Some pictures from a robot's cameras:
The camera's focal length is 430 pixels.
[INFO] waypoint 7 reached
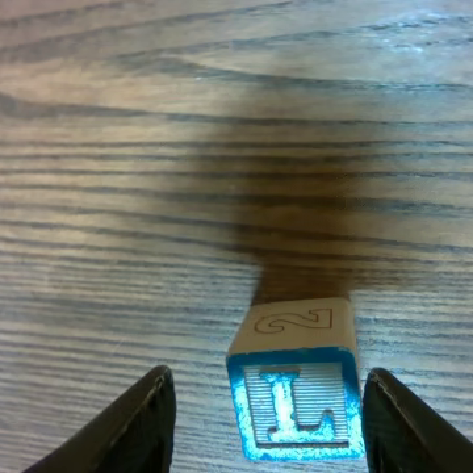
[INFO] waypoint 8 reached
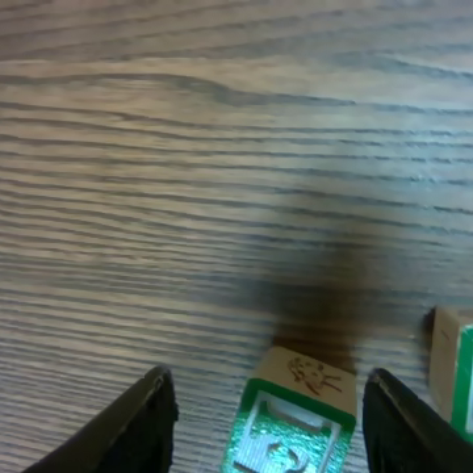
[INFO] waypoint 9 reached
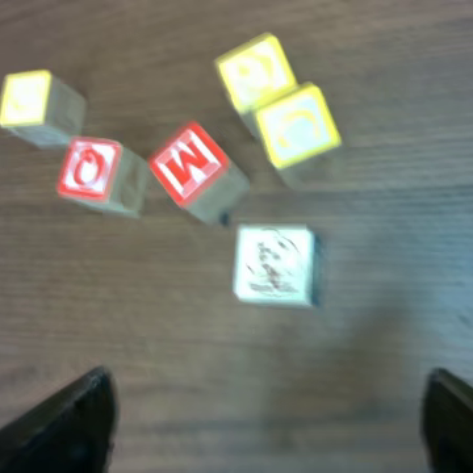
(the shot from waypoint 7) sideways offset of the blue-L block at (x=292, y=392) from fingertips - right by 0.6 centimetres
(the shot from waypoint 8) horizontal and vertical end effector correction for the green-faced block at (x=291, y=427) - right by 0.6 centimetres, down by 1.4 centimetres
